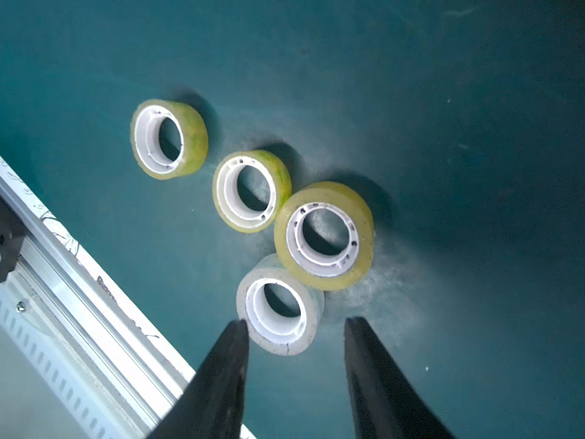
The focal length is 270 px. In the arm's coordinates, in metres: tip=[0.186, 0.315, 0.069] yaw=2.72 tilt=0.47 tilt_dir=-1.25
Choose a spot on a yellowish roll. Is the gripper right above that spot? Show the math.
Yellowish roll: at (326, 272)
Spot straight below the gripper: (317, 288)
Error right in the picture ~ 0.004 m
Error up in the picture ~ 0.008 m
Picture right, in the arm's axes = (cos(yaw), sin(yaw)) = (cos(2.72), sin(2.72)) = (-0.912, 0.409)
Picture up, in the arm's axes = (-sin(yaw), cos(yaw)) = (-0.409, -0.912)
Move = error right * picture right + error up * picture up = 0.004 * (-0.912, 0.409) + 0.008 * (-0.409, -0.912) = (-0.007, -0.006) m
Goal = tip + move = (0.186, 0.315) + (-0.007, -0.006) = (0.179, 0.309) m
Length of the move = sqrt((-0.007)**2 + (-0.006)**2) = 0.009 m
Lined up (within 0.02 m)? 0.009 < 0.02, so yes
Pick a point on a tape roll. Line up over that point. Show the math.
Tape roll: at (163, 167)
Spot straight below the gripper: (317, 288)
Error right in the picture ~ -0.093 m
Error up in the picture ~ 0.055 m
Picture right, in the arm's axes = (cos(yaw), sin(yaw)) = (cos(2.72), sin(2.72)) = (-0.912, 0.409)
Picture up, in the arm's axes = (-sin(yaw), cos(yaw)) = (-0.409, -0.912)
Move = error right * picture right + error up * picture up = -0.093 * (-0.912, 0.409) + 0.055 * (-0.409, -0.912) = (0.062, -0.088) m
Goal = tip + move = (0.186, 0.315) + (0.062, -0.088) = (0.248, 0.227) m
Length of the move = sqrt(0.062**2 + (-0.088)**2) = 0.108 m
Lined up already (within 0.02 m)? 0.108 >= 0.02, so no
